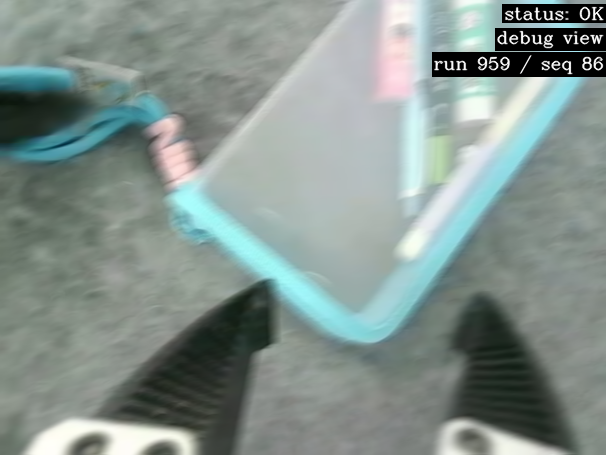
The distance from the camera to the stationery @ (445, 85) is 23.8 cm.
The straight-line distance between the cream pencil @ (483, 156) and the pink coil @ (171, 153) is 16.5 cm.
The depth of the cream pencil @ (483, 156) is 23.6 cm.
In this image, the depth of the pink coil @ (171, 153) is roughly 20.9 cm.
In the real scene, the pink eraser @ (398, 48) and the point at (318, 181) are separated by 8.5 cm, point to point.
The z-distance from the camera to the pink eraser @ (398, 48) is 23.5 cm.
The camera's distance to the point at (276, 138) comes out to 22.8 cm.
